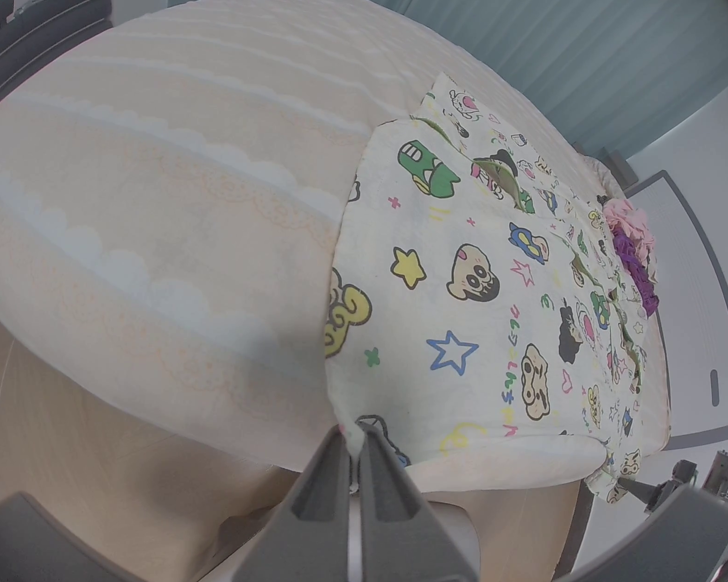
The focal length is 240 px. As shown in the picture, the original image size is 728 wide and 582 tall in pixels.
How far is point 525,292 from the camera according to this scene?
16.1 cm

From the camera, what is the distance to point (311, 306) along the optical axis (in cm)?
10.0

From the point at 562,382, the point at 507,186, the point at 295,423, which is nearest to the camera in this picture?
the point at 295,423

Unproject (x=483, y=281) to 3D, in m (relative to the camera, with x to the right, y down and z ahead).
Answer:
(0.078, -0.006, 0.148)

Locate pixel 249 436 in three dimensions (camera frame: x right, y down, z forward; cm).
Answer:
(-4.4, 5.7, 7.8)

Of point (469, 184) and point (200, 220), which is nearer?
point (200, 220)

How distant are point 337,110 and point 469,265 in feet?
0.499

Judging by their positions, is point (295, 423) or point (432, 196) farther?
point (432, 196)

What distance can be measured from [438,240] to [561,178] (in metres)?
0.529

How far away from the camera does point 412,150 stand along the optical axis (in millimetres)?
165

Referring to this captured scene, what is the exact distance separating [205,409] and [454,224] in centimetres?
17.3

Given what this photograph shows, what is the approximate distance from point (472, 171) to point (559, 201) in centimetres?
22.3

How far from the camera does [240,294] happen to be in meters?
0.090

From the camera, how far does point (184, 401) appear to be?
2.84 inches

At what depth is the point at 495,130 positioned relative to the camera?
30.1cm

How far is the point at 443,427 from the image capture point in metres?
0.099

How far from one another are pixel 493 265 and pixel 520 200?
11.3 cm

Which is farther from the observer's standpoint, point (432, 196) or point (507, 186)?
point (507, 186)

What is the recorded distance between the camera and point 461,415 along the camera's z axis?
0.104m

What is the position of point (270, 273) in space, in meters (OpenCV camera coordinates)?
(-0.040, -0.008, 0.098)

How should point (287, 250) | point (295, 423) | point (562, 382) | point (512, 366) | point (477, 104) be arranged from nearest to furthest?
point (295, 423), point (287, 250), point (512, 366), point (562, 382), point (477, 104)

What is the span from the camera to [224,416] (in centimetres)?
7.6

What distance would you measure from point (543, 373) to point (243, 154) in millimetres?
240
